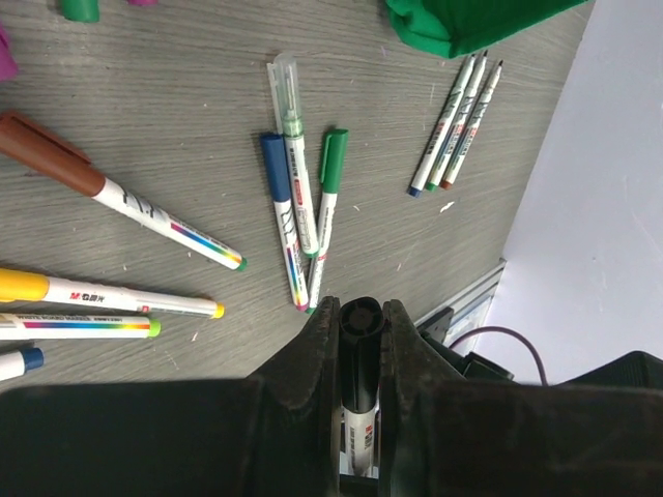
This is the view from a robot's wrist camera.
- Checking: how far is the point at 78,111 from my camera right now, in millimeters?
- 176 millimeters
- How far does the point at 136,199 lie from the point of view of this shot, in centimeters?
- 19.9 centimeters
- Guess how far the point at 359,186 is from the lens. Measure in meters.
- 0.339 meters
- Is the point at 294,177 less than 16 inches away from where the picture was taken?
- yes
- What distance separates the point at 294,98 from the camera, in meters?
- 0.237 meters
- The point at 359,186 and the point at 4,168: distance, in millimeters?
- 222 millimeters
